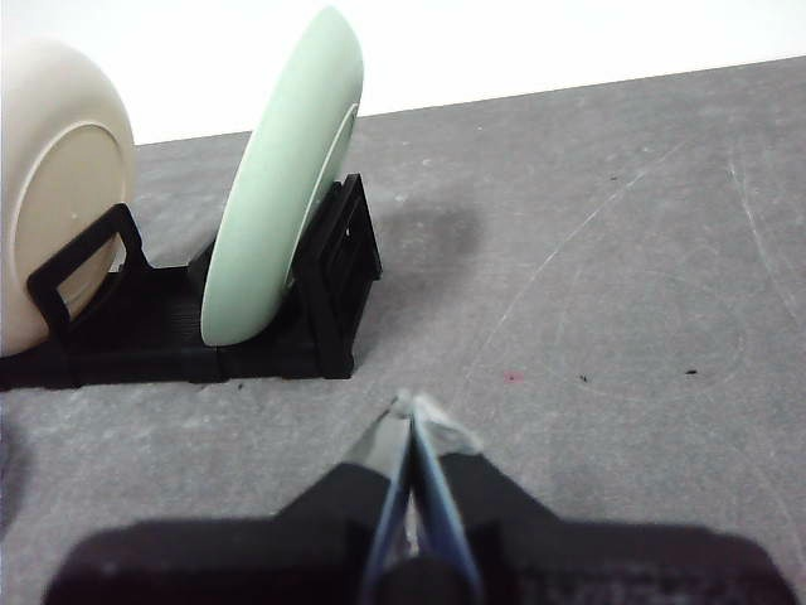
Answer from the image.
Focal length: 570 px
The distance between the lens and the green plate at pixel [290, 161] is 240 millimetres.
